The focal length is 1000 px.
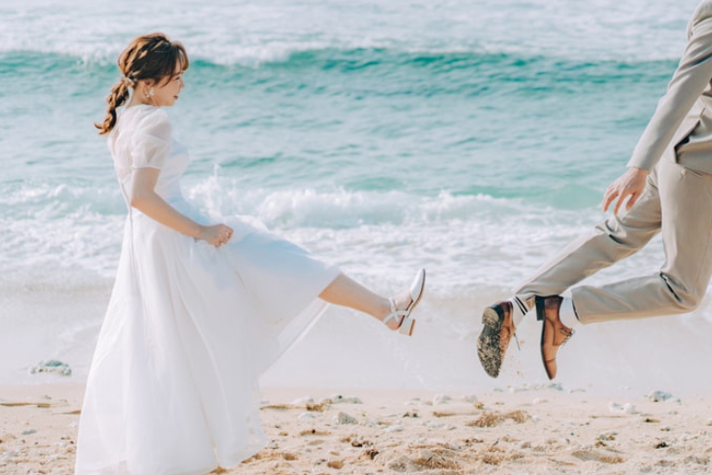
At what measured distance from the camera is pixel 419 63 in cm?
1569

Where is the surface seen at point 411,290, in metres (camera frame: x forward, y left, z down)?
(4.29, -0.24, 0.23)

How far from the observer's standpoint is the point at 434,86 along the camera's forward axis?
1496cm

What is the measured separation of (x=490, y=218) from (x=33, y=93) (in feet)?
27.4

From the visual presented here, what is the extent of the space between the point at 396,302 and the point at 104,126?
4.55 feet

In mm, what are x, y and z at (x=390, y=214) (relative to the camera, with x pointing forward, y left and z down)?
(9623, -333, -226)

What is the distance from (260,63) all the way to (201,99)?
1.48 meters

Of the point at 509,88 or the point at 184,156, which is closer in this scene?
the point at 184,156

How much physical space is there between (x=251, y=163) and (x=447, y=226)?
3.45 metres

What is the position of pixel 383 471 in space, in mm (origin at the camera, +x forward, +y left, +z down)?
(4264, -120, 983)

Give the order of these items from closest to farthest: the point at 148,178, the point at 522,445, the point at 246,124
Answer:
the point at 148,178 → the point at 522,445 → the point at 246,124

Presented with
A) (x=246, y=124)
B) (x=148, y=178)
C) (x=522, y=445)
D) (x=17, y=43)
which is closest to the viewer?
(x=148, y=178)

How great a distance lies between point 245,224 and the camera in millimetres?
4073

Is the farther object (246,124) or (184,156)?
(246,124)

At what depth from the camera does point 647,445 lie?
14.9ft

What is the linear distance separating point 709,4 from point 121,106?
2332 millimetres

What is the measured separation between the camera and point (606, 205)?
3.83 metres

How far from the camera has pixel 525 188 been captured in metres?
10.6

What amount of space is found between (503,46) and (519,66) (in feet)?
3.39

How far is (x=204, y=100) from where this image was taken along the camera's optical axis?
590 inches

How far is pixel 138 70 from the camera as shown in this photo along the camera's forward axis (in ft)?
12.8

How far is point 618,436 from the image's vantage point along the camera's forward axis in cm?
472
